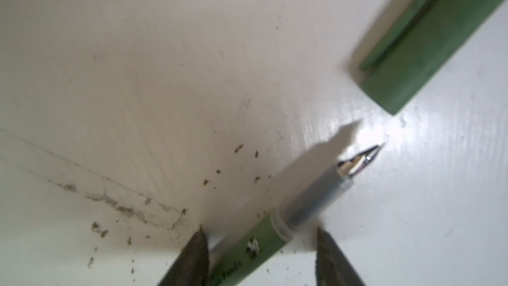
<question>If a divider is placed between the green pen at pixel <255, 244> and the green cap at pixel <462, 15>, on which side of it in the image does the green pen at pixel <255, 244> end up, right or left?</question>
<answer>Left.</answer>
<question>Would `dist(the green cap at pixel <462, 15>) > dist(the green pen at pixel <255, 244>)` evaluate to true, with dist measured from the camera?</question>
<answer>No.</answer>
<question>Which way would a fan aimed from the green pen at pixel <255, 244> at the green cap at pixel <462, 15> push the air, left or right as seen by the camera?</question>
<answer>Right.</answer>
<question>If depth keying removed only the more distant of the green cap at pixel <462, 15> and the green pen at pixel <255, 244>, would the green pen at pixel <255, 244> disappear from the picture?</question>
<answer>Yes.</answer>
